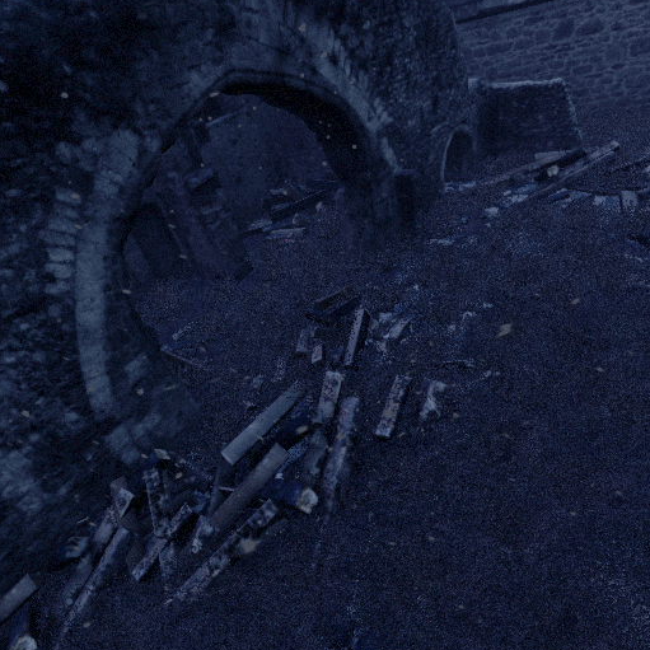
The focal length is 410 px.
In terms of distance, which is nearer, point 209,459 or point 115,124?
point 115,124

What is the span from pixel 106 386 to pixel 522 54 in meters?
12.2

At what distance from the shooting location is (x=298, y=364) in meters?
5.84

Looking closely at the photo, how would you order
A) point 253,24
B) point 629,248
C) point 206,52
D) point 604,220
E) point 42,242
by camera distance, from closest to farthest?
point 42,242
point 206,52
point 253,24
point 629,248
point 604,220

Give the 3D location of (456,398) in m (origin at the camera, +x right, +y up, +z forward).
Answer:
(1.51, -0.87, 4.76)

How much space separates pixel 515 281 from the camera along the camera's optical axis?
6.23 meters

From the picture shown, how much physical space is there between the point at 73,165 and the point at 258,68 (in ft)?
8.01

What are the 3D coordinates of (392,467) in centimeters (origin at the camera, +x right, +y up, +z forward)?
(72, -156, 437)

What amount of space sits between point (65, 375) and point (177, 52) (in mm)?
3338

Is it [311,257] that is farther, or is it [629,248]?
[311,257]

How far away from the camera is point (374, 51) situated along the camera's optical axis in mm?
6260

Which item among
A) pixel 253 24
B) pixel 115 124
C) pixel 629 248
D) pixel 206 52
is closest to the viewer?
pixel 115 124

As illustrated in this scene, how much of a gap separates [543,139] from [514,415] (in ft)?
24.8

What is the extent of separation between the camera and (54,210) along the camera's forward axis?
139 inches

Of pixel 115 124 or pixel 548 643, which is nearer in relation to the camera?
pixel 548 643

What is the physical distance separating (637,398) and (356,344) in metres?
3.14

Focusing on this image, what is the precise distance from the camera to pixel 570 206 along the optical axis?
723cm

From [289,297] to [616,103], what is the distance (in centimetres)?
945

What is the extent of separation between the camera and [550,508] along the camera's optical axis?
3486 millimetres

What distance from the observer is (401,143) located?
24.2 ft

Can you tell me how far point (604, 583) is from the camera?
10.1ft

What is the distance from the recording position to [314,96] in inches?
220

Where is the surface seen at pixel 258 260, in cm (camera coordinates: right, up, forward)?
(-143, 136, 874)
